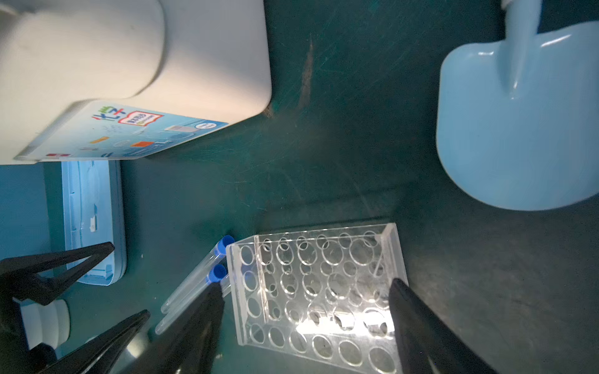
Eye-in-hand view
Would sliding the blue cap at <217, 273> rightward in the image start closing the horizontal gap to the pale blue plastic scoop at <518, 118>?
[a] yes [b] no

[a]

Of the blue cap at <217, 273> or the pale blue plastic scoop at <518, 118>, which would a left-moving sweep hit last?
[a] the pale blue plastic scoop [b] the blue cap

[b]

